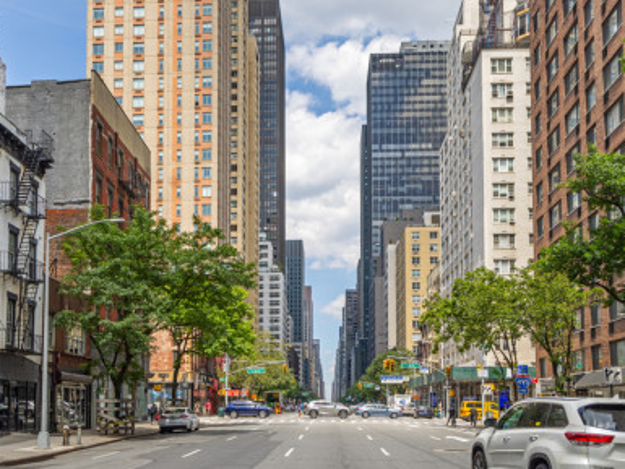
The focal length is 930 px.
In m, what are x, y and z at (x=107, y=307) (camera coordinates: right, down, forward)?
(-10.91, 3.89, 49.50)

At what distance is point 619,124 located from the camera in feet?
172

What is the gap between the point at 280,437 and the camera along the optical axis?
4010cm

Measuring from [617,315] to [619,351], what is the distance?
6.55 feet

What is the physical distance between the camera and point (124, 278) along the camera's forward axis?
42.4 metres

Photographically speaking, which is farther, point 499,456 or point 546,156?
point 546,156

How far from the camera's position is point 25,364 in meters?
41.7

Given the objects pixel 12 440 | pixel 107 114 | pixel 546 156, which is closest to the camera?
pixel 12 440

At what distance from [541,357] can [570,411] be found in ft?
206

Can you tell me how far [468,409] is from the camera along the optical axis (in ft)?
255

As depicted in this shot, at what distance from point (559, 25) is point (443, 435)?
34177 mm

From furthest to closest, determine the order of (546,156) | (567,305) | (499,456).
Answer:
(546,156) > (567,305) > (499,456)

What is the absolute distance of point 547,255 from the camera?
3150cm

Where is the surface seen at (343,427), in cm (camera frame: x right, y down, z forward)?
(174, 1105, 5423)

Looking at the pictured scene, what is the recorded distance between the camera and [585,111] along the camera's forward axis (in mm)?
58902

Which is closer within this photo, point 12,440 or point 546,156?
point 12,440

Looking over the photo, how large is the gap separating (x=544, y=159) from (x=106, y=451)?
155 feet

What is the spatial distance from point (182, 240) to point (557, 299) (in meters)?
19.3

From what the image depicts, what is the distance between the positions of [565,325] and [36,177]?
91.1 feet

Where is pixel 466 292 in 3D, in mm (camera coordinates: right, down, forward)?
(8668, 3268, 53191)

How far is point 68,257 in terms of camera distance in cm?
4788

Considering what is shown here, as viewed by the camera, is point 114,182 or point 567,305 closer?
point 567,305

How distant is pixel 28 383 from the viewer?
4314 cm
